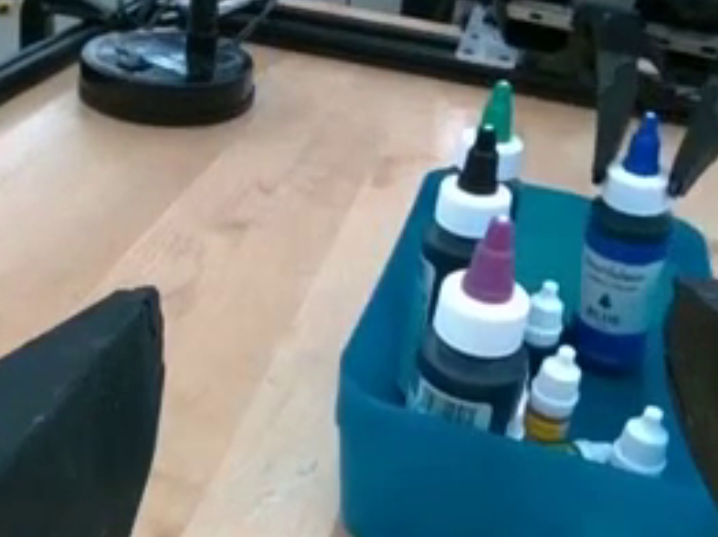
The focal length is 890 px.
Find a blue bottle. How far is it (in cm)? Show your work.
Location: (626, 289)
Edge pixels: (584, 238), (666, 248)
Apparent size = sqrt((666 - 584)^2 + (248 - 238)^2) = 83 px
Actual size: about 3.4 cm
Depth = focal length * actual size / apparent size = 890 * 3.4 / 83 = 36.5 cm
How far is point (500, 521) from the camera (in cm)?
27.8
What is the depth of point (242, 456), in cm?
34.1
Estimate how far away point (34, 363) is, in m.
0.08
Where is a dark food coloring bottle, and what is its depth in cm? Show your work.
Location: (472, 349)
Edge pixels: (437, 308), (522, 332)
Apparent size = sqrt((522 - 437)^2 + (332 - 308)^2) = 88 px
Actual size: about 2.8 cm
Depth = focal length * actual size / apparent size = 890 * 2.8 / 88 = 28.3 cm
